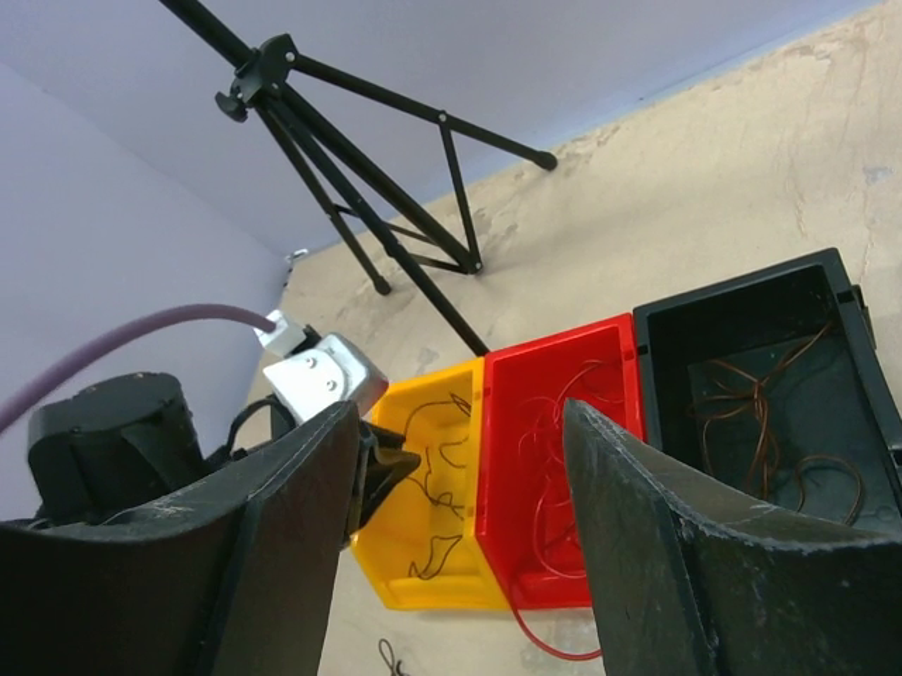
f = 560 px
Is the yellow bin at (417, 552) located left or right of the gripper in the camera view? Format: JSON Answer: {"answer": "left"}
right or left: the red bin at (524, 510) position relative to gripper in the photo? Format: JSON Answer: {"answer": "right"}
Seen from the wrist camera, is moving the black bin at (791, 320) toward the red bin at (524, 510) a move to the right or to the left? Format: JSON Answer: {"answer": "left"}
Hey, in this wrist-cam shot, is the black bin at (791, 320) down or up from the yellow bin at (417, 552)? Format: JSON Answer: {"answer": "up"}
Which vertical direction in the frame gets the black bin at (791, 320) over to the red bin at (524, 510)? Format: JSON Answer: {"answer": "down"}
